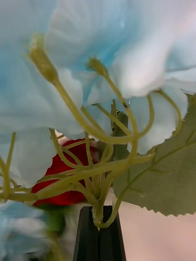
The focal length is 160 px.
How far does the spot at 184,228 lie from the point of view of this shot? Approximately 152 mm
From this vantage point, how far off is the spot at 174,243? Approximately 153 mm
Give me the depth of the spot at 182,221. Approximately 153 mm
Quick sanity check: the spot at 162,237 more than 100 mm out from the camera? Return a boolean. True
The spot at 130,241 is how far from the camera? Approximately 168 mm
Tell me the distance between the camera and the spot at 179,246. Approximately 152 mm
Please give distance of the spot at 184,228 from the spot at 174,243. Approximately 18 mm
